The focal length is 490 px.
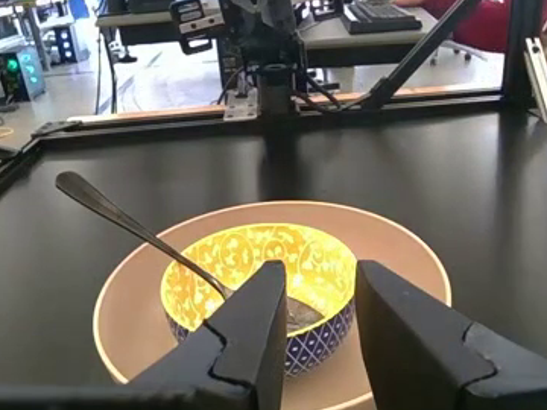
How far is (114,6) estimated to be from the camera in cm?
118.6

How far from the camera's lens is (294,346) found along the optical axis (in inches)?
9.86

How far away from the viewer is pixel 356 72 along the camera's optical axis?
3.723 ft

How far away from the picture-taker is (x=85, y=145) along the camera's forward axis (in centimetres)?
76.1

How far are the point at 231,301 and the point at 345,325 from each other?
0.194 m

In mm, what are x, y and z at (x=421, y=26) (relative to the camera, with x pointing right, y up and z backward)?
(344, 414, -1128)

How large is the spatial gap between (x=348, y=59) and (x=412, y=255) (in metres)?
0.879

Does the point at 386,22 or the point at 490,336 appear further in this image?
the point at 386,22

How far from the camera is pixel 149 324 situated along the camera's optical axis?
31.9cm

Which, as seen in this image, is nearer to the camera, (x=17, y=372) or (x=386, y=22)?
(x=17, y=372)

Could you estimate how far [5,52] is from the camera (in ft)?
13.923

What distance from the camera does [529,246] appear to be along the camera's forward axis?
41.3 cm

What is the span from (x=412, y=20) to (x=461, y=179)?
2.430 feet

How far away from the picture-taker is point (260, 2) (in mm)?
501

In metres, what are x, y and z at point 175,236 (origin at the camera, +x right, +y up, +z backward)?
(-0.070, -0.022, -0.356)

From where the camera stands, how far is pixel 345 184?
0.552 metres

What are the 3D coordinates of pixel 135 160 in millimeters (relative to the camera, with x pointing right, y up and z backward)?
(-189, 62, -680)

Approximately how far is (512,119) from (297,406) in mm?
599

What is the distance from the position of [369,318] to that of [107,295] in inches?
9.89

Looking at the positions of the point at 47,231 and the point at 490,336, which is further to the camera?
the point at 47,231

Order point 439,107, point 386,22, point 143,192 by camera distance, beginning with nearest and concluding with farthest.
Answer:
point 143,192 < point 439,107 < point 386,22

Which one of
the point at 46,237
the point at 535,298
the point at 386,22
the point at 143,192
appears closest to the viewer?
the point at 535,298

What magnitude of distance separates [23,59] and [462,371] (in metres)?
4.991
